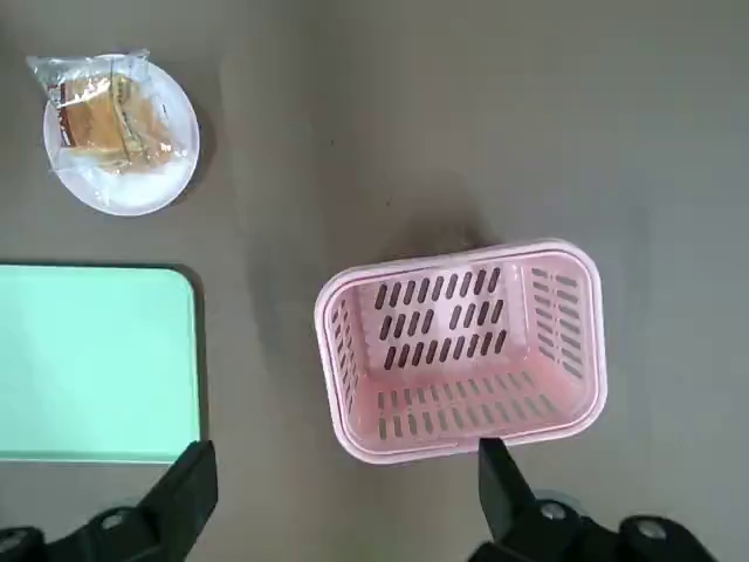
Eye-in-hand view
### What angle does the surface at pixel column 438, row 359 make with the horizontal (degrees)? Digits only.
1

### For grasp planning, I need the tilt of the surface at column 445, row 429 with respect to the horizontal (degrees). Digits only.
84

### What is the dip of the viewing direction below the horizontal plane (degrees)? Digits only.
81

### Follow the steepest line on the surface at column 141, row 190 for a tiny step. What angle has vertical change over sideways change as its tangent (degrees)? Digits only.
6

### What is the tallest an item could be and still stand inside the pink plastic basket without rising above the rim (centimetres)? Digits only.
14.8

